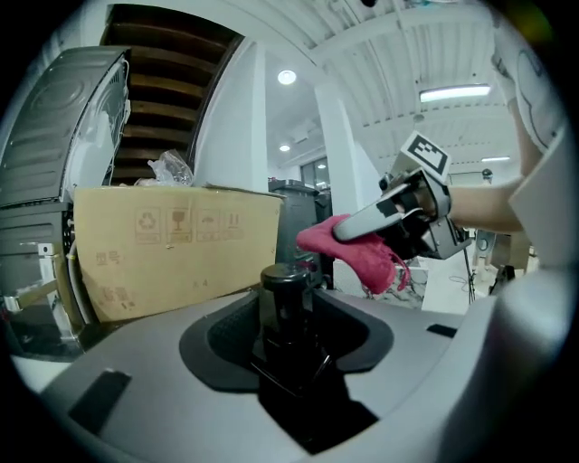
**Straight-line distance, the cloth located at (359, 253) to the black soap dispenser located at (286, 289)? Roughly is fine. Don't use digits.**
Four inches

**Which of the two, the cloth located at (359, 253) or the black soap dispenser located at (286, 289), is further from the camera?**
The cloth

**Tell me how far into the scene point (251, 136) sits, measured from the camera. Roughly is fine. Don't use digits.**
Twenty-five inches

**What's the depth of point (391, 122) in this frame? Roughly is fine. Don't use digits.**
Seventy-five inches

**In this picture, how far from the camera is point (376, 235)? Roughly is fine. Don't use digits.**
Six inches

